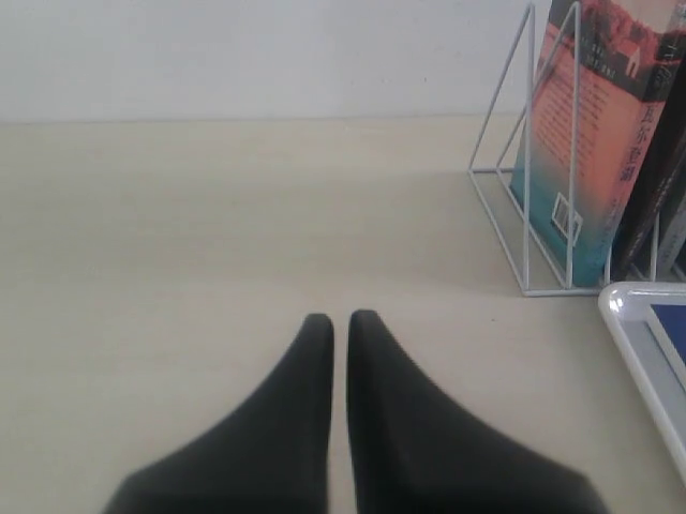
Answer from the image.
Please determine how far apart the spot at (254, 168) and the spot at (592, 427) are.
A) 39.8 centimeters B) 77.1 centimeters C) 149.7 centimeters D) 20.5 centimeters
A)
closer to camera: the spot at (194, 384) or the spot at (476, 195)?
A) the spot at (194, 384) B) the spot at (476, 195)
A)
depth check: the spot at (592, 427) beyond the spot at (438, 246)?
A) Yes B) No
B)
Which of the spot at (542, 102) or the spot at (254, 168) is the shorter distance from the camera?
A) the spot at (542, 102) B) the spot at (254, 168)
A)
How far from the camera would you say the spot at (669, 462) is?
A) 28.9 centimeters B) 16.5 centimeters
A)
